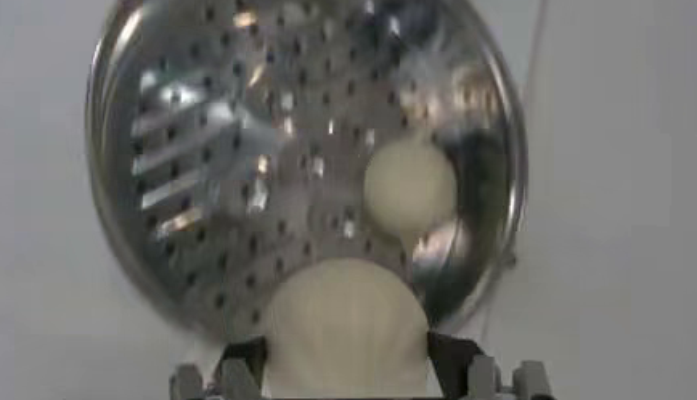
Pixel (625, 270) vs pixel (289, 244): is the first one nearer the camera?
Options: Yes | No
No
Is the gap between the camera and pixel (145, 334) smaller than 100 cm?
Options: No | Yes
Yes
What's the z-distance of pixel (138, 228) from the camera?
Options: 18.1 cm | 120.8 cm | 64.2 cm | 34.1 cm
34.1 cm
